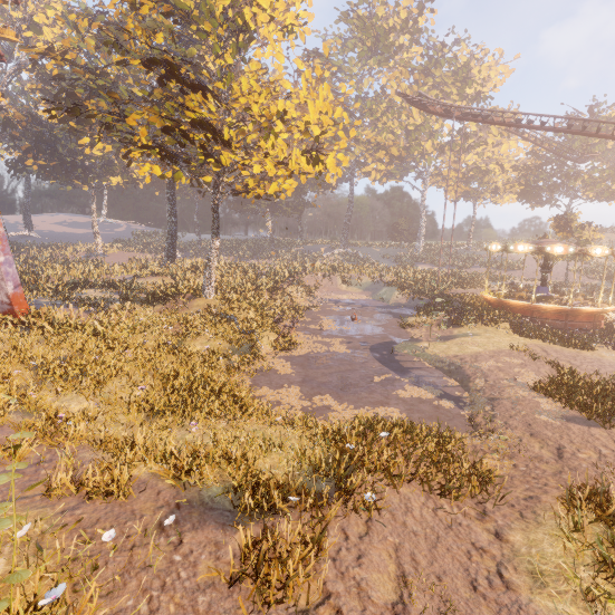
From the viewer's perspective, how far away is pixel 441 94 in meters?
52.6

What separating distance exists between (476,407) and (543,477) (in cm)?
374

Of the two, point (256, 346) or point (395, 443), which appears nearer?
point (395, 443)

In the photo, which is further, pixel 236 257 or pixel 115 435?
pixel 236 257

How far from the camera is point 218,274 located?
3074 cm

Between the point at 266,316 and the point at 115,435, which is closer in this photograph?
the point at 115,435

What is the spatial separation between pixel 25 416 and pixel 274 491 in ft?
23.7

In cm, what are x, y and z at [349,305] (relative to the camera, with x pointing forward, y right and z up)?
(2987, 348, 24)

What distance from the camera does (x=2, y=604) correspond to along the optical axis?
3591 mm

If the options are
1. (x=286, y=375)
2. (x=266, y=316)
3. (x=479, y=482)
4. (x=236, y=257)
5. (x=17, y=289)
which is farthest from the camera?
(x=236, y=257)

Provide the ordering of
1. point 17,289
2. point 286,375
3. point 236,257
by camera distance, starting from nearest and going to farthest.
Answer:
point 286,375 < point 17,289 < point 236,257

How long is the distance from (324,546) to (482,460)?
4.31 meters

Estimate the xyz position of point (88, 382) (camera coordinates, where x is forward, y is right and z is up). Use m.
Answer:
(10.62, -6.55, -2.22)

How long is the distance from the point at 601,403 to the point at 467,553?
8261mm

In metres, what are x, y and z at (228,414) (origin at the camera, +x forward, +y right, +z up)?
(9.64, -2.13, -2.84)

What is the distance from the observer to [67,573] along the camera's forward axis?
4.34m

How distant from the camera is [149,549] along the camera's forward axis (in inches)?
197

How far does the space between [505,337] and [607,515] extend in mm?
14138

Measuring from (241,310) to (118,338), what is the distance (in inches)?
247

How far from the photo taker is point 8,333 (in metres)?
13.7

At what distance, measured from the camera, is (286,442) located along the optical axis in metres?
8.07

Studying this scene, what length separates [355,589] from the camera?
4713 mm

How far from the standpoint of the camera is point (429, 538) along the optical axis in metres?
5.79
